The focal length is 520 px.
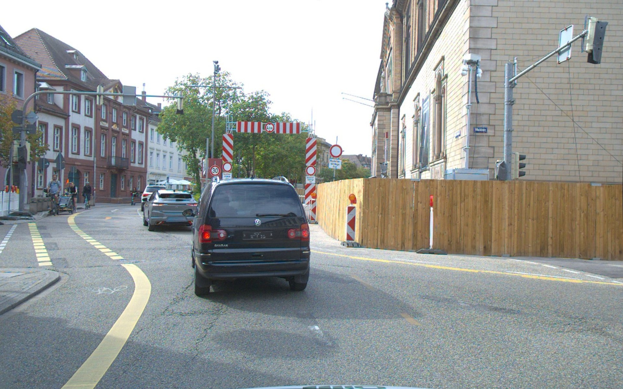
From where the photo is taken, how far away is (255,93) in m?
49.2

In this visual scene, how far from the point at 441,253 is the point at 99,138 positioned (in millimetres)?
49008

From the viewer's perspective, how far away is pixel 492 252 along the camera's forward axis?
1453 cm

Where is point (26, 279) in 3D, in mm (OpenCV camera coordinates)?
(-5046, 1458, 9121)

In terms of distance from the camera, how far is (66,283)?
9295 millimetres

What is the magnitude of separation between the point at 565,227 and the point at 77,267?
40.9 feet

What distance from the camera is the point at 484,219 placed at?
14618mm

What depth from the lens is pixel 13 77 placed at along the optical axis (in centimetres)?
4107

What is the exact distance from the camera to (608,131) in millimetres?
19657

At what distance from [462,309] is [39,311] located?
5.69 meters

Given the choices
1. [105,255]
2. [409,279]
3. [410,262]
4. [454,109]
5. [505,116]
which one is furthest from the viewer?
[454,109]

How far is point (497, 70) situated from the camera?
1973cm

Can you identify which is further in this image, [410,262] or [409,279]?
[410,262]

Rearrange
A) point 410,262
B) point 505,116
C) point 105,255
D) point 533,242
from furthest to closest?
point 505,116
point 533,242
point 105,255
point 410,262

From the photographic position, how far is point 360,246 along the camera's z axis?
51.8ft

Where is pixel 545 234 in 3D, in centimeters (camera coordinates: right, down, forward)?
(633, 114, 1450)

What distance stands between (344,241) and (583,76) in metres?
11.3

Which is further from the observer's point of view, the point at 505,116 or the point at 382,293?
the point at 505,116

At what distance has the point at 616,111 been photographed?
19.7m

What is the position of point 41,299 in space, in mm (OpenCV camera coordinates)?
(-4121, 1539, 7846)

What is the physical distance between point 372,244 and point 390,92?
41899mm

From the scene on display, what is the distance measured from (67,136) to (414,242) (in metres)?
43.8

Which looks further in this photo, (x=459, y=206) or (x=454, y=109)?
(x=454, y=109)
